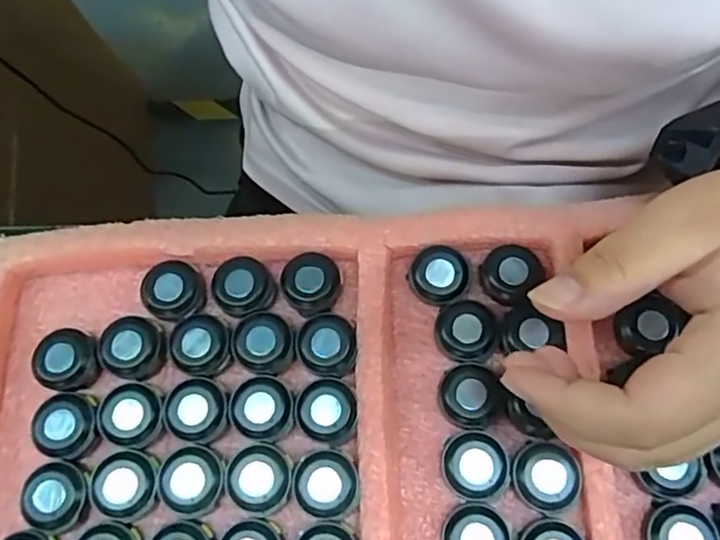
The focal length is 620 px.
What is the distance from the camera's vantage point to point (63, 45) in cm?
90.5

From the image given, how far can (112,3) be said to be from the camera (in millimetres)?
1456

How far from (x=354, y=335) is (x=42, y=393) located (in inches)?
6.13

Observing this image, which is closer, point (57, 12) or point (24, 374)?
point (24, 374)

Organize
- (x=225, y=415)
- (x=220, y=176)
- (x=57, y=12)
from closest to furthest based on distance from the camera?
(x=225, y=415), (x=57, y=12), (x=220, y=176)

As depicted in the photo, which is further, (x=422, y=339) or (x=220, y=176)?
(x=220, y=176)

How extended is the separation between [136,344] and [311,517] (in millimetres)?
115

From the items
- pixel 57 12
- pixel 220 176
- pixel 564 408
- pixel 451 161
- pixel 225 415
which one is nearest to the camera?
pixel 564 408

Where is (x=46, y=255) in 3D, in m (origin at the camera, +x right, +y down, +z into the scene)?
(-0.158, -0.007, 0.316)

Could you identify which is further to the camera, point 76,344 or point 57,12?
point 57,12

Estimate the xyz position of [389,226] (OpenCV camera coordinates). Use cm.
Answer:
(1.5, -2.2, 30.5)

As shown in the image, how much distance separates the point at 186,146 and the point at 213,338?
90.4 centimetres

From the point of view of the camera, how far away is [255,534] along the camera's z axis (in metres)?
0.268

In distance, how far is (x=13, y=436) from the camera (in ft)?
0.982

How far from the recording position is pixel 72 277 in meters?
0.324

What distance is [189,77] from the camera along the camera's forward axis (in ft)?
4.643

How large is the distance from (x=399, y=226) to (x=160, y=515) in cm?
17.3

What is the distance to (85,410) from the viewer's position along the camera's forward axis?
0.293 m

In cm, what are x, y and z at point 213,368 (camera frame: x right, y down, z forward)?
(-7.0, 4.7, 29.7)

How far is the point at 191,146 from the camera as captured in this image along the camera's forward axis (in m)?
1.132

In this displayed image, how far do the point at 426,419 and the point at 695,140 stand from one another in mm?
171

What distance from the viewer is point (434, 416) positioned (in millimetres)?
291

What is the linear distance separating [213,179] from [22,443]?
880 mm
